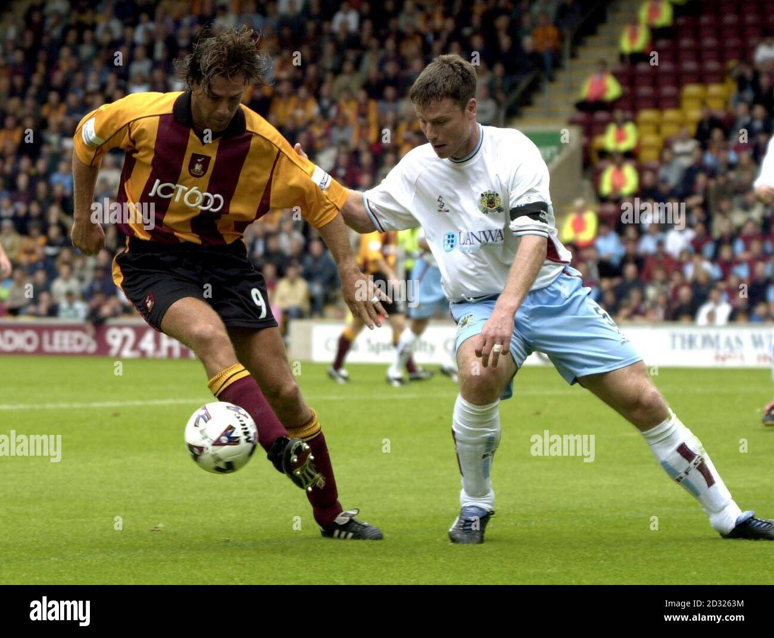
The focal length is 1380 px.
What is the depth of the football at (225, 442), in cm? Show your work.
Edges: (184, 437), (258, 437)
True size: about 29.5 cm
Size in the image = 258 - 184 = 74 px
Distance = focal length * true size / size in the image = 1380 * 29.5 / 74 = 550.1 cm
